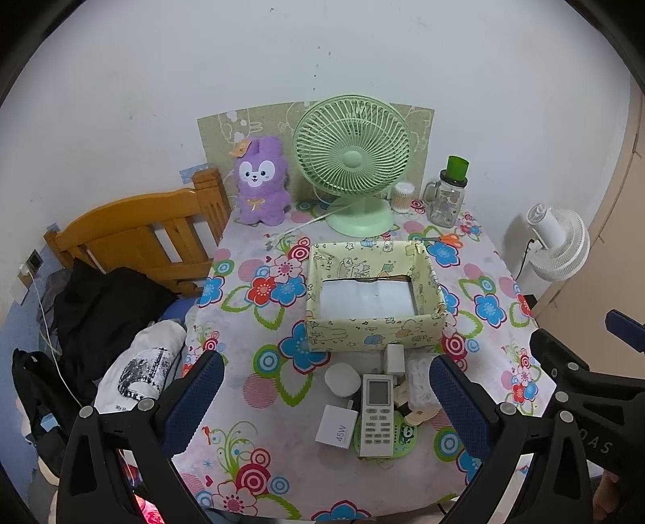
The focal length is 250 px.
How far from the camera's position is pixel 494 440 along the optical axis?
0.177 ft

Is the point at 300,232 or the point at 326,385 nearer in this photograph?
the point at 326,385

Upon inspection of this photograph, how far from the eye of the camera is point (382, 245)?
1.332ft

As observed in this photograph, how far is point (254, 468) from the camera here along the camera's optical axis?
26.6 cm

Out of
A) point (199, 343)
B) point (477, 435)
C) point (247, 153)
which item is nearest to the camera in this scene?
point (477, 435)

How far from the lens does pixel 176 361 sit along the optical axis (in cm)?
54.4

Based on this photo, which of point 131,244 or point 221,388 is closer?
point 221,388

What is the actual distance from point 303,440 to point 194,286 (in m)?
0.78

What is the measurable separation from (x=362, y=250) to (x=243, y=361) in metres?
0.27

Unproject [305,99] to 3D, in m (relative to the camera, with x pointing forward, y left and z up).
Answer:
(0.461, 0.046, 0.421)

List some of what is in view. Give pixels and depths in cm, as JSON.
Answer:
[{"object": "box", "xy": [373, 296], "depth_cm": 44.6}, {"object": "fan", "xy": [355, 161], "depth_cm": 38.2}, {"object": "remote", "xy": [378, 415], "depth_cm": 29.1}]

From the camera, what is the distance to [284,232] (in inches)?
23.08

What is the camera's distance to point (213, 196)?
0.58 meters

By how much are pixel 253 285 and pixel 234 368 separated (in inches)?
6.87

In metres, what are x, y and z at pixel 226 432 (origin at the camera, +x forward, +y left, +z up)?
(0.299, 0.147, -0.226)

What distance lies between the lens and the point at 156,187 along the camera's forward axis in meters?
0.57

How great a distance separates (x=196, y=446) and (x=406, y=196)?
69.5 centimetres

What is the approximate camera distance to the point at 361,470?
0.867ft
